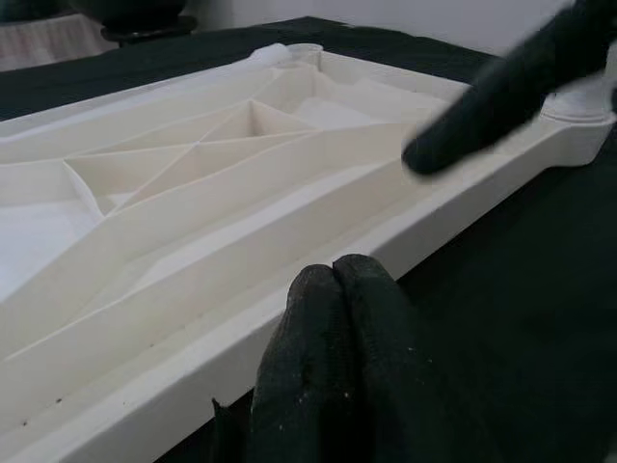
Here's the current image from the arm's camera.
Between the surface at (492,87) and the surface at (289,26), which is nearer the lens?
The surface at (492,87).
How far away does the surface at (565,299) sit from the point where this was shot?
~0.205 m.
how far the surface at (476,387) from the surface at (552,61)
~0.131 m.
